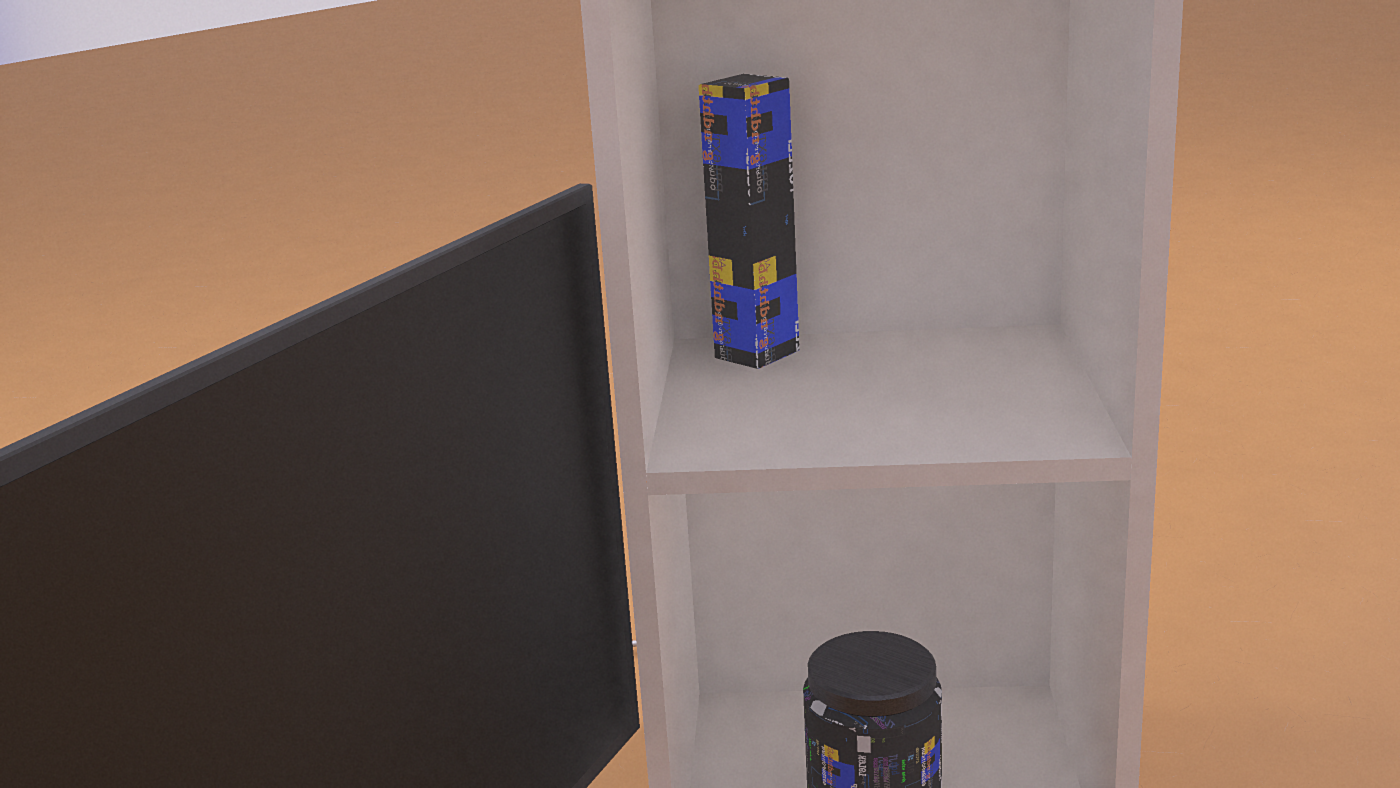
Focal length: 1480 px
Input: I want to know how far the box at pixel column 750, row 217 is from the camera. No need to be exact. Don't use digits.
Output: Nine hundred thirty-four millimetres
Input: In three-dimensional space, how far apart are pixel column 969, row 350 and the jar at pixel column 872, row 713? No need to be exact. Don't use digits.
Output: Two hundred fifty millimetres
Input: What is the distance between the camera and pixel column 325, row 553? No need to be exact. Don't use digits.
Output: Six hundred twenty-seven millimetres
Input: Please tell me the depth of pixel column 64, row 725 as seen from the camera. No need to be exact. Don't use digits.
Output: Five hundred twelve millimetres
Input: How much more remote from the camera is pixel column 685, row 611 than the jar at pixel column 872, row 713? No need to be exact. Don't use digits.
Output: One hundred fifty-one millimetres
